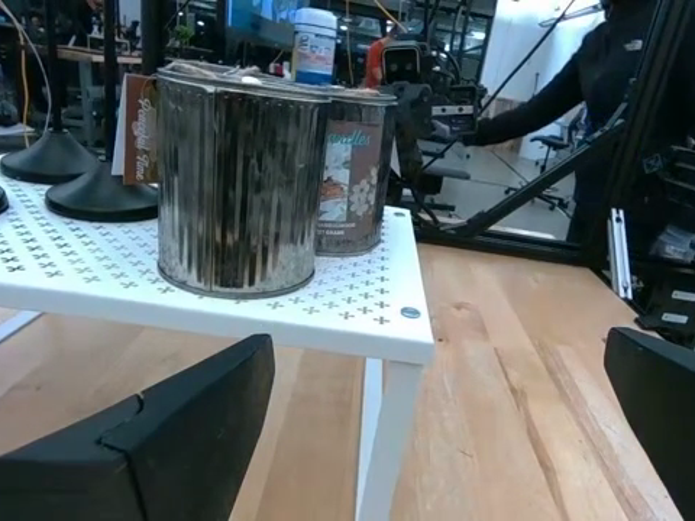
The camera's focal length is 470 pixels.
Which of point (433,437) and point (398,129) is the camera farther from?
My answer is point (398,129).
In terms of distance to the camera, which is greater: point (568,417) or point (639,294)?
It's point (639,294).
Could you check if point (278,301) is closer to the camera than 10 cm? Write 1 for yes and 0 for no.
0
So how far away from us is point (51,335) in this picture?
It's roughly 41.0 cm from the lens.
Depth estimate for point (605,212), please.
Maybe 72.3 cm.
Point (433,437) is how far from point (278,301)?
It's about 19.3 cm.
